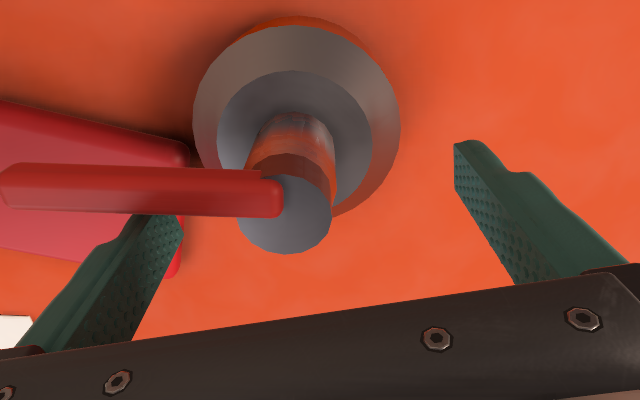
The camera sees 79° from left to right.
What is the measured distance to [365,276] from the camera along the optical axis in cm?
28.0

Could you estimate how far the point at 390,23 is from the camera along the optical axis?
193mm

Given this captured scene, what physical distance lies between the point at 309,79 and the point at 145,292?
0.100 metres

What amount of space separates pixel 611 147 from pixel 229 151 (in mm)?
217

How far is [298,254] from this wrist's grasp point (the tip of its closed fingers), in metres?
0.125

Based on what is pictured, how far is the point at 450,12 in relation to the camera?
0.190 m

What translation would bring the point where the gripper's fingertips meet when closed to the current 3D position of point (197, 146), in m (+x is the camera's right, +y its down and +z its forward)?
(-0.056, -0.023, 0.036)

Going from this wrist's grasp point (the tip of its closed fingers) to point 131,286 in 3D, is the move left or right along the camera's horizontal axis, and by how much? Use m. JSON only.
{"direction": "left", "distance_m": 0.054}

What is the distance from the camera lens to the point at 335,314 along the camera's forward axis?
0.065 metres

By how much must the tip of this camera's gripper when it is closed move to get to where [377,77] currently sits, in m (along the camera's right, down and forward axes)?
(0.029, -0.050, 0.017)

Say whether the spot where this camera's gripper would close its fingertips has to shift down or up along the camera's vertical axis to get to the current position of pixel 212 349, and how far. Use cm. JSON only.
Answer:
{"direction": "down", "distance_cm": 2.8}

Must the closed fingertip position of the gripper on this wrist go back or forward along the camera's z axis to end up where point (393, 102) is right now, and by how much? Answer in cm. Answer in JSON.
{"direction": "forward", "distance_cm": 2.4}

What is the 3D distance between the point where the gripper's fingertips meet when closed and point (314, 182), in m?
0.029

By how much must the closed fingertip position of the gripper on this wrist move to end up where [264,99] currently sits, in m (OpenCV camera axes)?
(-0.019, -0.039, 0.010)

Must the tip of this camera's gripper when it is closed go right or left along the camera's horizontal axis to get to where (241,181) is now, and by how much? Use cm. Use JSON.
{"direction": "left", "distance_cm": 2.0}

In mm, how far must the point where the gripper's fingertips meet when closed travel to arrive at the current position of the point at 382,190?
100

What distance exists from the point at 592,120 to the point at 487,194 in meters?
0.153

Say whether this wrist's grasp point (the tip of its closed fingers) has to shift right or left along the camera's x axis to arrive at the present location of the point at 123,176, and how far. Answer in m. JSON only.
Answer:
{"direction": "left", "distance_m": 0.057}

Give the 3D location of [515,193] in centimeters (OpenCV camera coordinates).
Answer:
(5.4, -0.2, 10.6)

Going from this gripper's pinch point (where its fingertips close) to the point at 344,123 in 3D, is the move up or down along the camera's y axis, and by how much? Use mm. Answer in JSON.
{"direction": "up", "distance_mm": 30}
